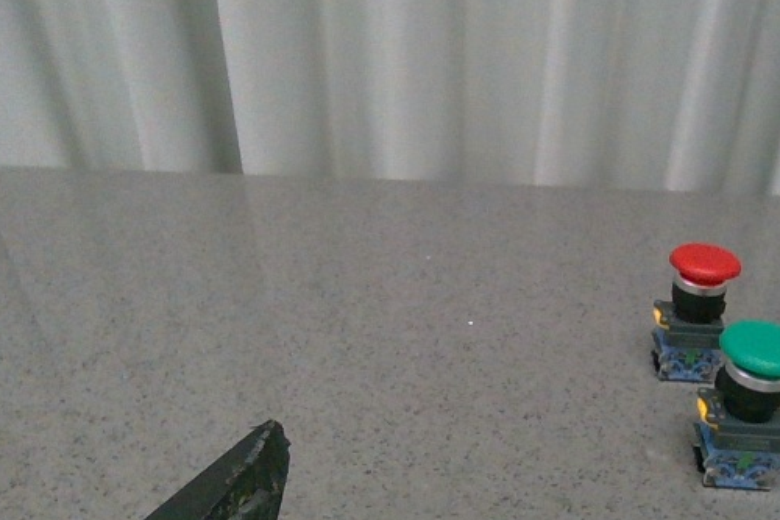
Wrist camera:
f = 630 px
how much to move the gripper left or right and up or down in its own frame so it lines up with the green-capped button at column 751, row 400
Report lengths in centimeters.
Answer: 10.9 centimetres to the right, 10.4 centimetres down
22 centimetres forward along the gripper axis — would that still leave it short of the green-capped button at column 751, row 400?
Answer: no
